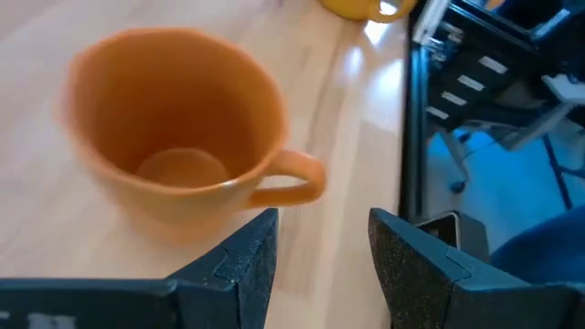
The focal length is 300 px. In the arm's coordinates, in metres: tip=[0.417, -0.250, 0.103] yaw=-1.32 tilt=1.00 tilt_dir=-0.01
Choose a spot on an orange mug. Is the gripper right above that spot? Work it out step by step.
Orange mug: pixel (210, 158)
Going straight down, the gripper lands at: (250, 283)
Offset right in the image ≈ -0.041 m
Offset up in the image ≈ 0.069 m
Image right, in the arm's axes = (cos(yaw), sin(yaw)) = (cos(-1.32), sin(-1.32)) = (0.248, -0.969)
Image up, in the arm's axes = (-sin(yaw), cos(yaw)) = (0.969, 0.248)
Move = offset right * image right + offset up * image up = -0.041 * (0.248, -0.969) + 0.069 * (0.969, 0.248) = (0.057, 0.057) m
Goal = tip + move = (0.417, -0.250) + (0.057, 0.057) = (0.474, -0.193) m
Length of the move = sqrt(0.057^2 + 0.057^2) = 0.081 m
Lined up (within 0.02 m)? 0.081 >= 0.02, so no
